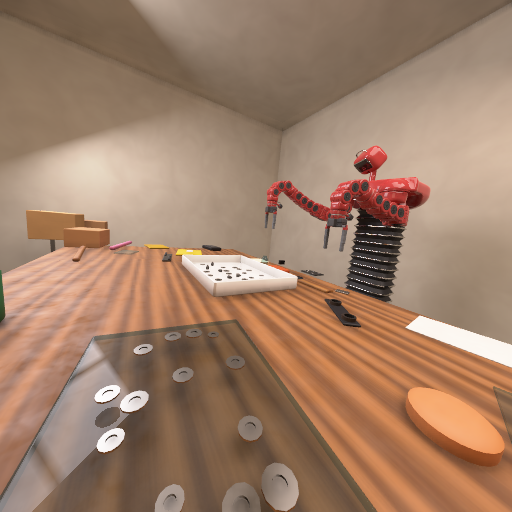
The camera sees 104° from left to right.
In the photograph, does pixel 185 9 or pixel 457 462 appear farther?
pixel 185 9

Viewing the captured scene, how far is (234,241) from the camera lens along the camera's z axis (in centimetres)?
350.4

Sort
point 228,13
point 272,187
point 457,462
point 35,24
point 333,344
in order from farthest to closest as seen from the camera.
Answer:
point 35,24 > point 228,13 > point 272,187 > point 333,344 > point 457,462

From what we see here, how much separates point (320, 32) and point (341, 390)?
2.673 m

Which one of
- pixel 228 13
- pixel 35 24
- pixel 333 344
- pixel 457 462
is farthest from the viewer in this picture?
pixel 35 24

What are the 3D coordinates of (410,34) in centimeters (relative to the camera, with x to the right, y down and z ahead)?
(133.0, -190.7, 170.6)

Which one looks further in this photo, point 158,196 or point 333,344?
point 158,196

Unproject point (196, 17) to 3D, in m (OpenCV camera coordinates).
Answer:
(-0.522, -2.093, 1.739)

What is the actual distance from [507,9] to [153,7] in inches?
107.36

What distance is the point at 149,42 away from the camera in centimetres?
203.5

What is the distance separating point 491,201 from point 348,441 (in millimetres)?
2171

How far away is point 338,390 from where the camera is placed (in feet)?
1.063

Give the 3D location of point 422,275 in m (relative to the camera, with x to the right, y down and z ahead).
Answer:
(1.551, 0.182, 1.846)

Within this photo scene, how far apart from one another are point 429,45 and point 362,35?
62.3 cm

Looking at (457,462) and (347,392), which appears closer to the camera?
(457,462)

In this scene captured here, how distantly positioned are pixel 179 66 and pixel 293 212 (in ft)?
7.762

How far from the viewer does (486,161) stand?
1.514m

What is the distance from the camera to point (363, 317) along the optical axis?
62.9 cm

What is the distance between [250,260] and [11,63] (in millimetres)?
3124

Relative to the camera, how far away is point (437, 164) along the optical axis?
1.760 m

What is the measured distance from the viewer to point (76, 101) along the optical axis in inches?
87.03

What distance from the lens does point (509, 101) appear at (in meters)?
1.423

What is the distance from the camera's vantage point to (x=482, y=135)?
1533 mm
